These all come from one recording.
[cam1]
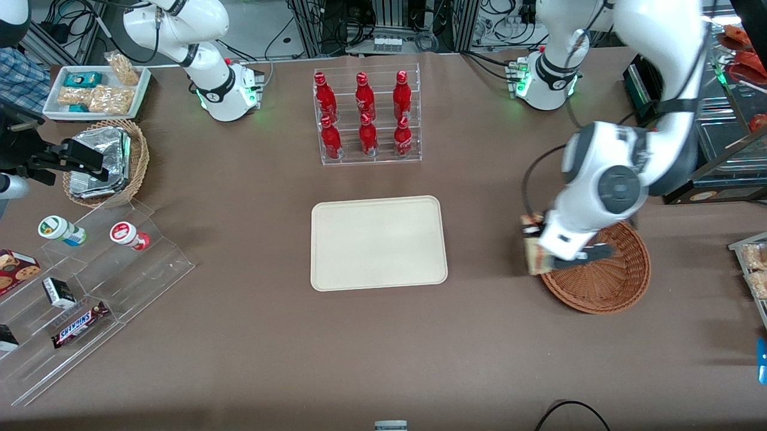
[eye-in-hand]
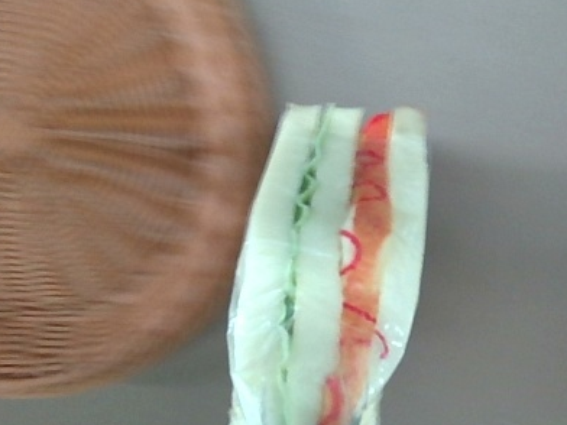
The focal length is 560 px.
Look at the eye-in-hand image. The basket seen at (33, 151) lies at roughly 33.5 cm from the camera.
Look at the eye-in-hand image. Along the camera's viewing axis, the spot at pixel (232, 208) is 28.3 cm out.
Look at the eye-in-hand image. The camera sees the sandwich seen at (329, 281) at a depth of 14.2 cm.
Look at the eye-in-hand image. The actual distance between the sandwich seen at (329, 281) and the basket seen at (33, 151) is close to 25.0 cm.
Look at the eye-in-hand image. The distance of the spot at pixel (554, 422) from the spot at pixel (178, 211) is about 27.1 cm.
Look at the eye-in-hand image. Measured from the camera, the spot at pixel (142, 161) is 32.5 cm away.
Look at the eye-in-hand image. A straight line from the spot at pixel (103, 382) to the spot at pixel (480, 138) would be 24.7 cm long.
